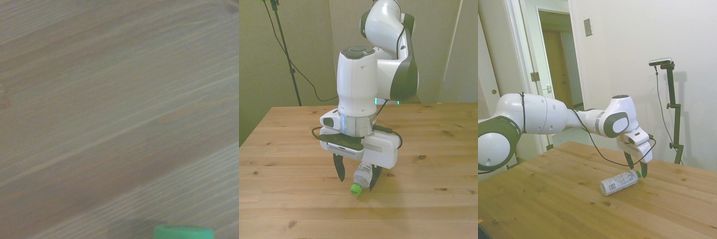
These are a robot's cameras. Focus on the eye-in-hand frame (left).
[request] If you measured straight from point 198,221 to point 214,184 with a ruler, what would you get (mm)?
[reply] I get 25 mm.
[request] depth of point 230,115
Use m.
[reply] Depth: 0.20 m.
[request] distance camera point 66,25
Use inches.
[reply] The depth is 9 in.
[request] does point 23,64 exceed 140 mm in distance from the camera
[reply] Yes
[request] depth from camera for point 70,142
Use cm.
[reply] Maybe 19 cm.
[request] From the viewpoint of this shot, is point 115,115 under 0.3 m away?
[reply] Yes
